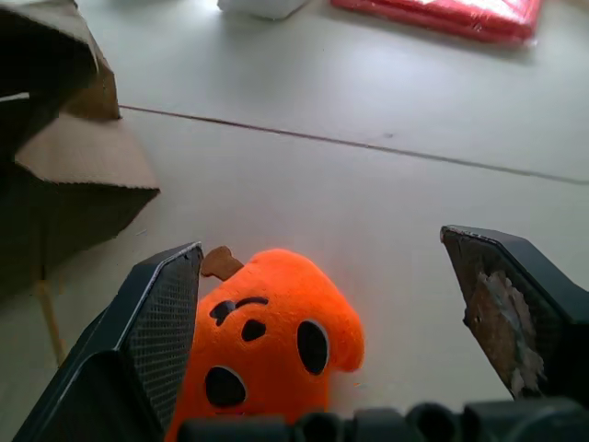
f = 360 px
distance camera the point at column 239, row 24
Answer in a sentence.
The point at column 239, row 24 appears at a camera distance of 33.1 centimetres.
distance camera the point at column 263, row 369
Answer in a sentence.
The point at column 263, row 369 appears at a camera distance of 12.9 centimetres.
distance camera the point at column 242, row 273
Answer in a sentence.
The point at column 242, row 273 appears at a camera distance of 15.2 centimetres.
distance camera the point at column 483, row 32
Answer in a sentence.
The point at column 483, row 32 appears at a camera distance of 33.6 centimetres.
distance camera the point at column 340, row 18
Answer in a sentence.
The point at column 340, row 18 appears at a camera distance of 34.6 centimetres.
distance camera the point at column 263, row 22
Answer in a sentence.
The point at column 263, row 22 appears at a camera distance of 33.3 centimetres.
